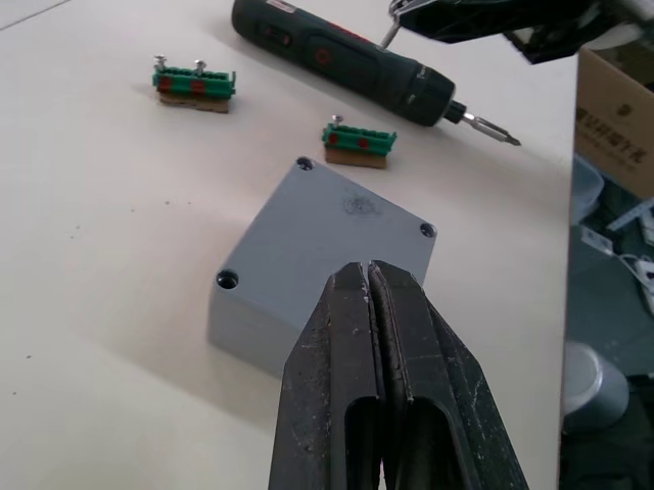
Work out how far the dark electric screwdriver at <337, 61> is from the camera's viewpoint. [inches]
11.0 inches
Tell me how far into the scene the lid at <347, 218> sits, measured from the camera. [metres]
0.168 metres
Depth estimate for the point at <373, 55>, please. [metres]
0.277 metres
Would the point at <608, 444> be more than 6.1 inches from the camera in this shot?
Yes
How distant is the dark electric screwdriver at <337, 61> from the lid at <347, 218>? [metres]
0.161 metres
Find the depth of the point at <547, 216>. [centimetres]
30.4 centimetres
